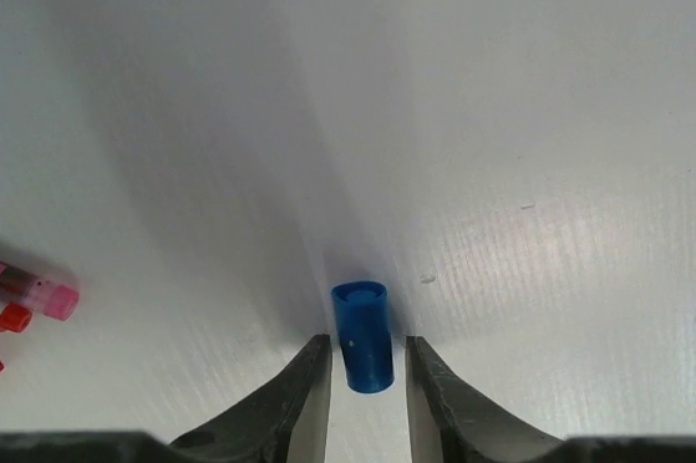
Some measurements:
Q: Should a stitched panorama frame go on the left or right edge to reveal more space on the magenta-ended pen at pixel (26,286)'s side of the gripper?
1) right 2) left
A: 2
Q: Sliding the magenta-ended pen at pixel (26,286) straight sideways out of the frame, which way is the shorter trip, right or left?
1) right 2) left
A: 2
